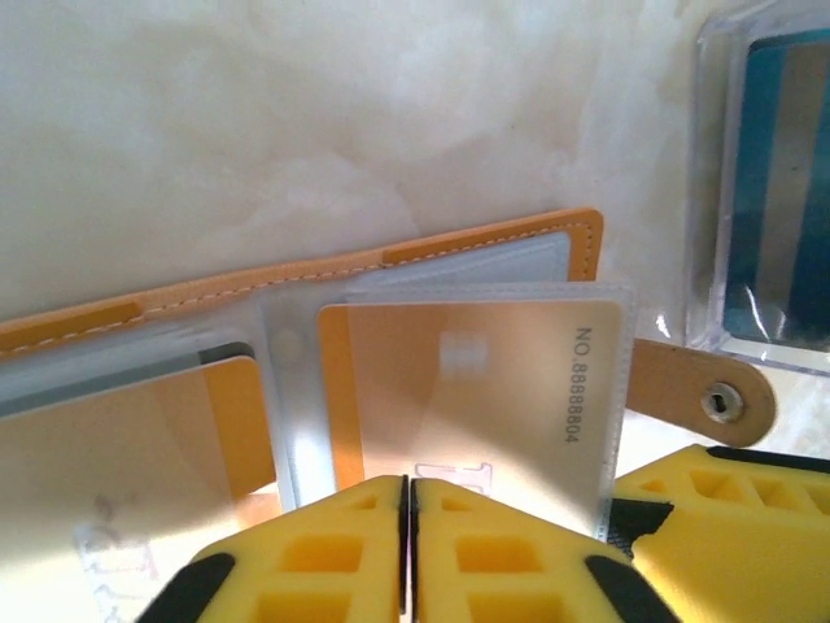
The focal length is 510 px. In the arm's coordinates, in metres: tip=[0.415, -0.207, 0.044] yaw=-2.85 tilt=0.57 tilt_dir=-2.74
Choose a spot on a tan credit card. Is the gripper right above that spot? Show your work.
Tan credit card: pixel (480, 390)
Where the gripper would land: (389, 477)
Gap right in the picture: about 0.014 m
Gap up in the picture: about 0.020 m
Picture right, in the arm's axes = (cos(yaw), sin(yaw)) = (cos(-2.85), sin(-2.85)) = (-0.958, -0.287)
Picture up, in the arm's axes = (-sin(yaw), cos(yaw)) = (0.287, -0.958)
Move = gap right * picture right + gap up * picture up = 0.014 * (-0.958, -0.287) + 0.020 * (0.287, -0.958) = (-0.008, -0.023) m
New position = tip + move = (0.415, -0.207) + (-0.008, -0.023) = (0.407, -0.230) m
Distance to move = sqrt((-0.008)^2 + (-0.023)^2) = 0.024 m
Lined up (within 0.02 m)? 0.024 >= 0.02, so no
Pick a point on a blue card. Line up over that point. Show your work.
Blue card: pixel (778, 195)
Where the gripper would land: (389, 477)
Gap right in the picture: about 0.119 m
Gap up in the picture: about 0.045 m
Picture right, in the arm's axes = (cos(yaw), sin(yaw)) = (cos(-2.85), sin(-2.85)) = (-0.958, -0.287)
Picture up, in the arm's axes = (-sin(yaw), cos(yaw)) = (0.287, -0.958)
Move = gap right * picture right + gap up * picture up = 0.119 * (-0.958, -0.287) + 0.045 * (0.287, -0.958) = (-0.101, -0.077) m
New position = tip + move = (0.415, -0.207) + (-0.101, -0.077) = (0.314, -0.284) m
Distance to move = sqrt((-0.101)^2 + (-0.077)^2) = 0.127 m
Lined up before moving (within 0.02 m)? 0.127 >= 0.02, so no
